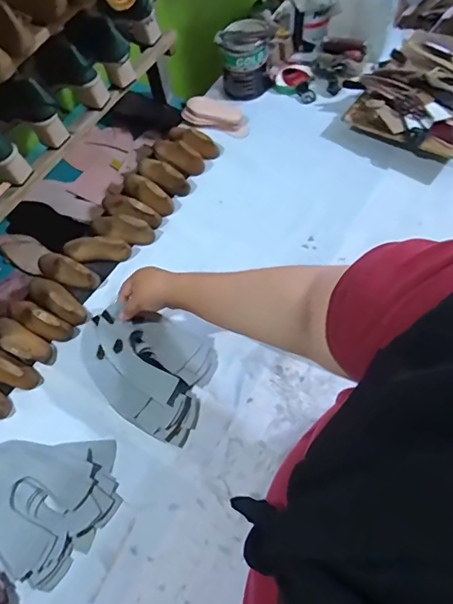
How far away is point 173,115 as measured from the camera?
44.96 inches

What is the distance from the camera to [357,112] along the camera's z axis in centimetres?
92.0

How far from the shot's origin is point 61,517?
2.193 ft

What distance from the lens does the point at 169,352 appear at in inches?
29.11

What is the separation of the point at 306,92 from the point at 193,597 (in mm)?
1038

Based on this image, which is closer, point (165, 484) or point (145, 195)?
point (165, 484)

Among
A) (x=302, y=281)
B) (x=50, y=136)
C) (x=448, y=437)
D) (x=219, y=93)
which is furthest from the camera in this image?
(x=219, y=93)

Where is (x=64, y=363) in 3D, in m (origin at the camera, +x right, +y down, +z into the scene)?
(-0.299, 0.114, 0.803)

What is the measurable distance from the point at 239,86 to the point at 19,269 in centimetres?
69.3

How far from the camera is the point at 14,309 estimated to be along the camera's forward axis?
0.83 metres

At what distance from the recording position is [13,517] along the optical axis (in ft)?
2.20

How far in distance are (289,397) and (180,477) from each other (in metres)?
0.22

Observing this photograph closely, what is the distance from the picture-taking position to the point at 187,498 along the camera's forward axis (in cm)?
66.9

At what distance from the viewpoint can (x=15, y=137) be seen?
1192mm

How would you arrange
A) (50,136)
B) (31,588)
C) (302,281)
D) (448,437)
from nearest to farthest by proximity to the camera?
(448,437)
(302,281)
(31,588)
(50,136)

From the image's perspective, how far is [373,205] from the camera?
2.971 ft

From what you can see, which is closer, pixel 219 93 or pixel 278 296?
pixel 278 296

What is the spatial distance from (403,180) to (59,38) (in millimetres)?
742

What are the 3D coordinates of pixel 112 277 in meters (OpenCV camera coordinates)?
(-0.227, -0.049, 0.867)

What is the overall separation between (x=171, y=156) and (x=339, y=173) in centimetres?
36.9

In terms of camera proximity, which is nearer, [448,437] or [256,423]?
[448,437]

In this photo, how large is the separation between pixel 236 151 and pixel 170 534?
770mm

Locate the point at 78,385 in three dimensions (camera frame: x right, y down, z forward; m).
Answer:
(-0.263, 0.148, 0.776)
